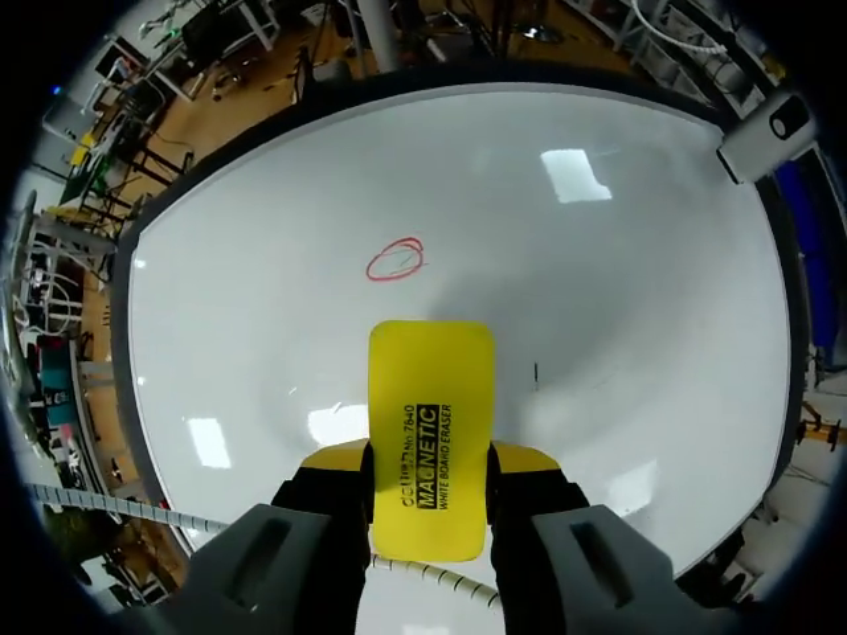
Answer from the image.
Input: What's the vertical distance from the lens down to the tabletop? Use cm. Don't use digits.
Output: Seventeen centimetres.
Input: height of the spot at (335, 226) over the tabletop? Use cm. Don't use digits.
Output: Zero centimetres.
